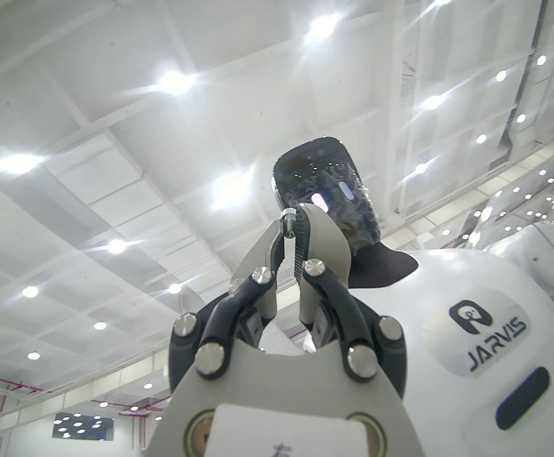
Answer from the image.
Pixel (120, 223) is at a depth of 246 cm.
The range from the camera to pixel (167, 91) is 196 cm.
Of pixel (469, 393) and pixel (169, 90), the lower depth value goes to pixel (469, 393).
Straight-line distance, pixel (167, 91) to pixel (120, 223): 166 cm.
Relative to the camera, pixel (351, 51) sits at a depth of 220 cm.
